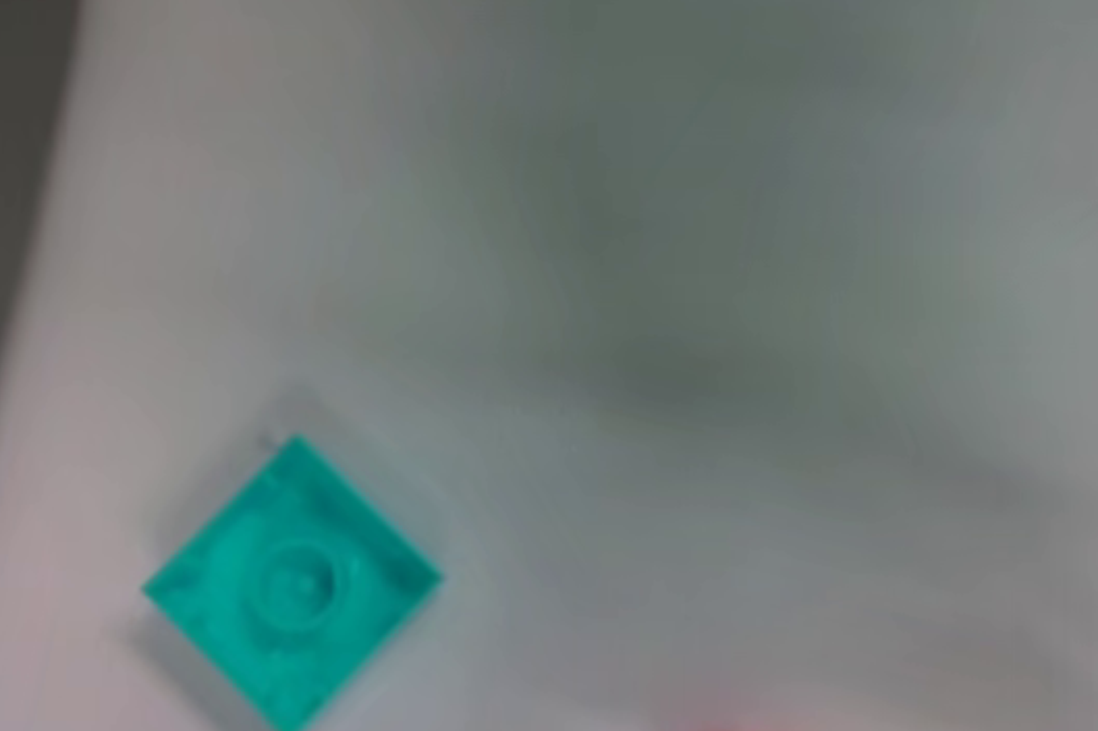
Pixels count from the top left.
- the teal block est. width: 1.3 inches
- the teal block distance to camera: 7.6 inches
